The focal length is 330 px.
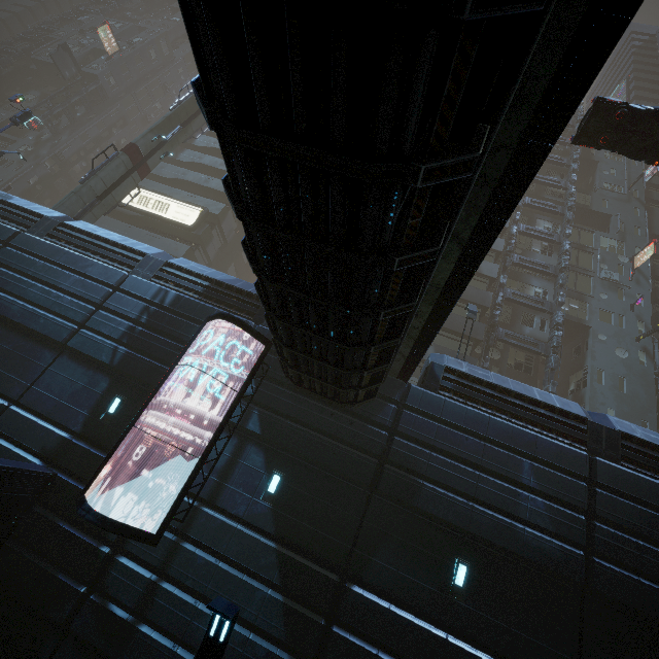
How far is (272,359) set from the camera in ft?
38.7

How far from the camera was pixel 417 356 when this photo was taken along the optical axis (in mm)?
10078

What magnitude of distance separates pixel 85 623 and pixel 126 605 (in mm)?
946

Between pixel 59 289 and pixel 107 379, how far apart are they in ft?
16.0

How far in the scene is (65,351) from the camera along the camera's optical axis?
12.1 meters

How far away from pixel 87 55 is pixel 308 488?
6735 centimetres

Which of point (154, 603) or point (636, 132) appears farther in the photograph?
point (636, 132)

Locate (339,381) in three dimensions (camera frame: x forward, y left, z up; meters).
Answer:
(9.26, -0.27, -1.46)

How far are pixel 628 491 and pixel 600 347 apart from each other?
69.3 ft

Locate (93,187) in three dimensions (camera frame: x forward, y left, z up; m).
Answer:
(20.72, 14.86, 8.90)

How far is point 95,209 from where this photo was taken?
2138 centimetres

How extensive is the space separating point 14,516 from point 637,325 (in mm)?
39270

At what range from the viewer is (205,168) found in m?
36.0

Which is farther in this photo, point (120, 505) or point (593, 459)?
point (593, 459)

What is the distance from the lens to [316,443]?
1041 centimetres

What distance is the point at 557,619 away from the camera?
853cm

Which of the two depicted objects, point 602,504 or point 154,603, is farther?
point 602,504

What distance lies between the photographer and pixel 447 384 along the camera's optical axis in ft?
38.9

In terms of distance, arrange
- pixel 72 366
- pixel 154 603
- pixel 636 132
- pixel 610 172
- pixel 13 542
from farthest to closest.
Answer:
pixel 610 172
pixel 636 132
pixel 72 366
pixel 13 542
pixel 154 603

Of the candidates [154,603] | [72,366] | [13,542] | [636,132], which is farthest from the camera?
[636,132]

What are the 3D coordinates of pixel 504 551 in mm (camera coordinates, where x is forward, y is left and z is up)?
(9172, -4858, -6177)

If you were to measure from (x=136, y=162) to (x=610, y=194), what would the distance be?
4526cm

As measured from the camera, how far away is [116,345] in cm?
1204
